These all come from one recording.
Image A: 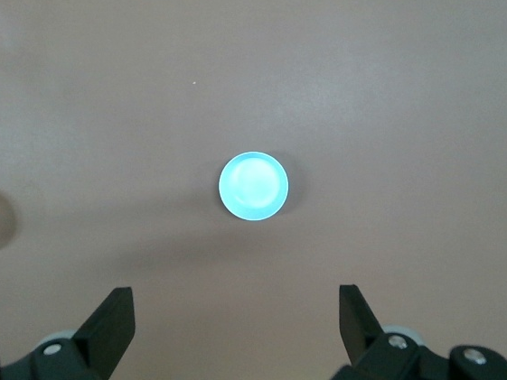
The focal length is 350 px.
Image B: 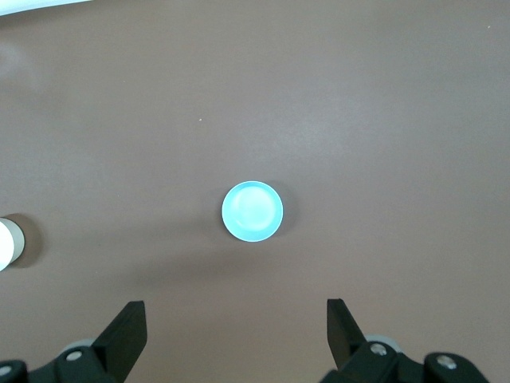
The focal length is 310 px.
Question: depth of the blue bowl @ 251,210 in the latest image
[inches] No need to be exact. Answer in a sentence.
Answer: It's roughly 25 inches from the lens.

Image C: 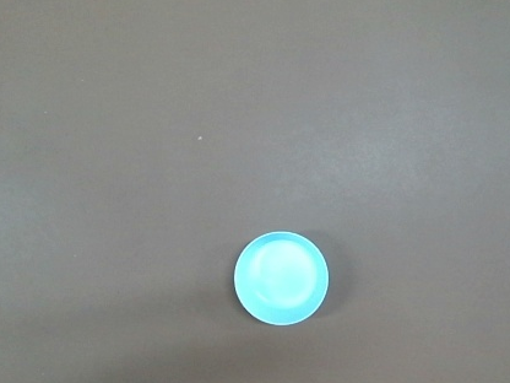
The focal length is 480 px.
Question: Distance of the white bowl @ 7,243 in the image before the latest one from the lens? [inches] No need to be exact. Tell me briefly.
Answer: Roughly 24 inches.

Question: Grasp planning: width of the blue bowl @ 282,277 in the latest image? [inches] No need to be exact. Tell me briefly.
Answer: About 5 inches.

